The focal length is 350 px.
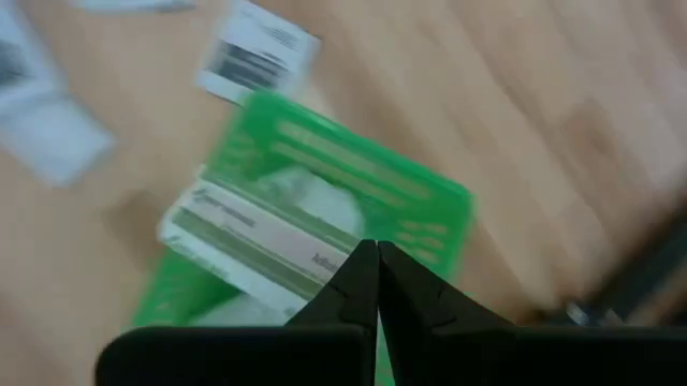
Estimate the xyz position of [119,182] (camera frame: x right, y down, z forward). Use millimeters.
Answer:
(-119, -5, 179)

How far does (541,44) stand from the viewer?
24.2cm

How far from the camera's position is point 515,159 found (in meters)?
0.231

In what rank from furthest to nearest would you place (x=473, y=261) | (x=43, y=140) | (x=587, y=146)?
1. (x=587, y=146)
2. (x=473, y=261)
3. (x=43, y=140)

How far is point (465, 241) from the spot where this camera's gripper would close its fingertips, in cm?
12.6

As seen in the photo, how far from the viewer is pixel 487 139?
0.747 ft

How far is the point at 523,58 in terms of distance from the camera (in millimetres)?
238

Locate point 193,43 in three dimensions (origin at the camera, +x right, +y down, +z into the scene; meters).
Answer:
(-0.086, -0.081, 0.191)

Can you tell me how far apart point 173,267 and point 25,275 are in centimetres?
6.7

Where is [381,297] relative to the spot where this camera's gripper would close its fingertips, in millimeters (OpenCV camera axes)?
(-3, 8, -20)

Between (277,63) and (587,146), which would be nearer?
(277,63)

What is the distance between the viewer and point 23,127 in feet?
0.558

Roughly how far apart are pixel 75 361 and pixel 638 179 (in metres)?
0.362

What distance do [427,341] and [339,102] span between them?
6.59 inches

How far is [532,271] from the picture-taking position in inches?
9.00

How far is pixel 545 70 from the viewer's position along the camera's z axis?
241mm

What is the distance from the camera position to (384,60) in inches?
8.49

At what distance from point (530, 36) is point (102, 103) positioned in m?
0.265

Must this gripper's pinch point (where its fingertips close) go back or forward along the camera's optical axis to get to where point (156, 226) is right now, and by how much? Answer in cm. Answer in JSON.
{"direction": "forward", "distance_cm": 7.2}

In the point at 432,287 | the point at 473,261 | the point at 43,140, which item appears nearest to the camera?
the point at 432,287

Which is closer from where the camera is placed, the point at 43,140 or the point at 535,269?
the point at 43,140

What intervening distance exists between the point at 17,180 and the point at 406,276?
197 millimetres

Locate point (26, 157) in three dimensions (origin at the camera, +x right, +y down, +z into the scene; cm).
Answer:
(-15.9, -1.7, 17.0)

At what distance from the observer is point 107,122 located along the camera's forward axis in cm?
18.0

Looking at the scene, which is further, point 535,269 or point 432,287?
point 535,269

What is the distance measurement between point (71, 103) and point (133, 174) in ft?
0.151

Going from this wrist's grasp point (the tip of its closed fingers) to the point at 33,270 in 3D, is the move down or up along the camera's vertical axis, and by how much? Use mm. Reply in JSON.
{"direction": "down", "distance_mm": 19}
